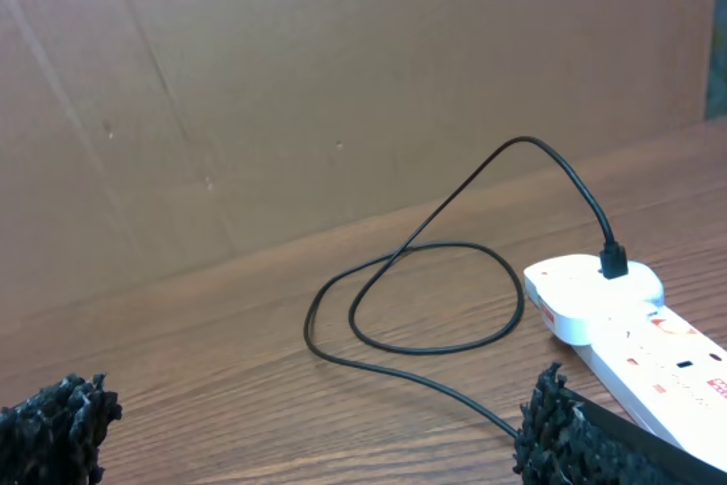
Q: How much lateral travel brings the tool tip in line with the connector at column 613, row 255?
(1) right 0.186 m
(2) left 0.186 m
A: (1) right 0.186 m
Q: For alignment with the white elongated plastic power strip at column 679, row 383, is a left correction of the hand required?
(1) Yes
(2) No
A: (2) No
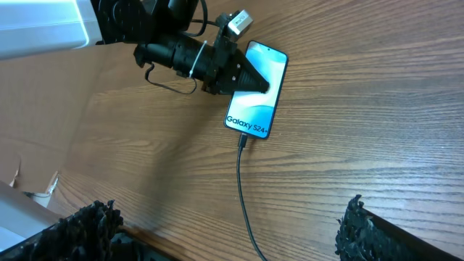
Q: How much lateral travel brings the tool tip in line with the phone at column 250, row 113?
(1) left 0.031 m
(2) right 0.031 m
A: (2) right 0.031 m
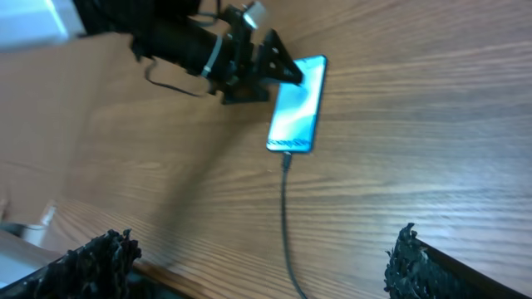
Q: How much lateral travel brings the tool tip in line with the phone at column 293, row 128?
(1) right 0.041 m
(2) left 0.041 m
A: (1) right 0.041 m
